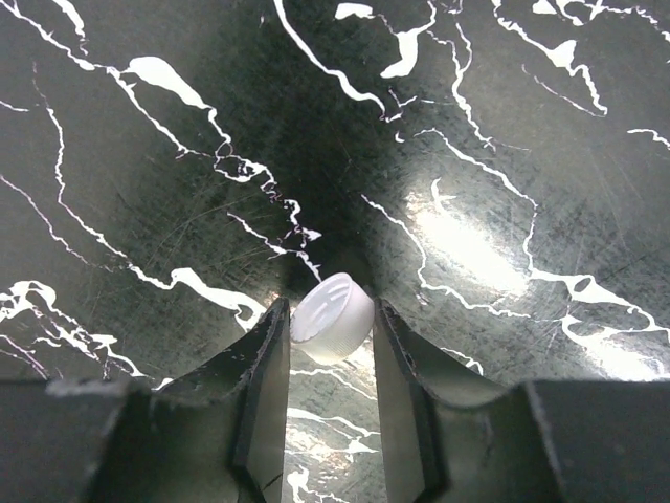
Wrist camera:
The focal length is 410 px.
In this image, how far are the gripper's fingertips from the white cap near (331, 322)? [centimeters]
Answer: 2.1 centimeters from the fingertips.
